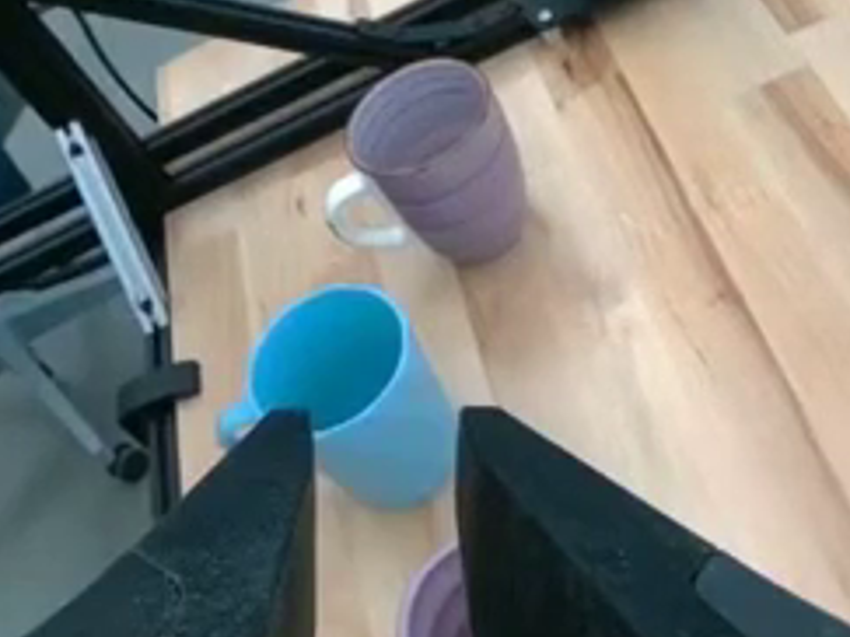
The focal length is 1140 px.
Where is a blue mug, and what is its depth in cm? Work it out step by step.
Pixel: (341, 369)
Edges: (326, 469), (394, 301)
Apparent size = √((394 − 326)² + (469 − 301)²) = 181 px
Actual size ≈ 9.0 cm
Depth = focal length × actual size / apparent size = 1140 × 9.0 / 181 = 56.7 cm
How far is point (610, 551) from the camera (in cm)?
7.5
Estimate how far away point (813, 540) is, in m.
0.493
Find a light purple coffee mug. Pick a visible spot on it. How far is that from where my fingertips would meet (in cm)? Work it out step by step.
Where the fingertips would meet: pixel (398, 450), depth ≈ 10.9 cm
Light purple coffee mug: pixel (425, 141), depth ≈ 64.8 cm
Forward = object depth − fingertip depth = 64.8 − 10.9 = 53.9 cm
Right of the fingertips ≈ 6.7 cm
Down from the fingertips ≈ -8.4 cm
Total distance = √(forward² + right² + down²) = √(53.9² + 6.7² + (-8.4)²) = 55.0 cm
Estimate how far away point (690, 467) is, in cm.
54.0
